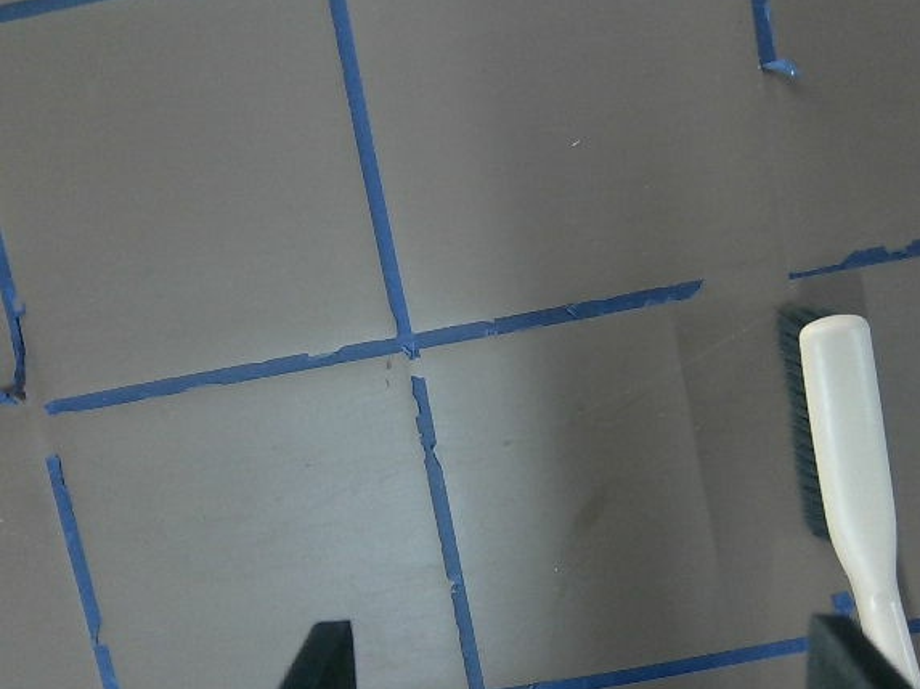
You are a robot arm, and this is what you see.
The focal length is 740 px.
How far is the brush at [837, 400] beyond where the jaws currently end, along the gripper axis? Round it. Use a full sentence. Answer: The brush at [837, 400] lies ahead of the gripper tips, along the gripper axis, by 10 inches.
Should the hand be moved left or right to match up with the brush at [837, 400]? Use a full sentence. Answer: To line up with the brush at [837, 400], the gripper must shift right.
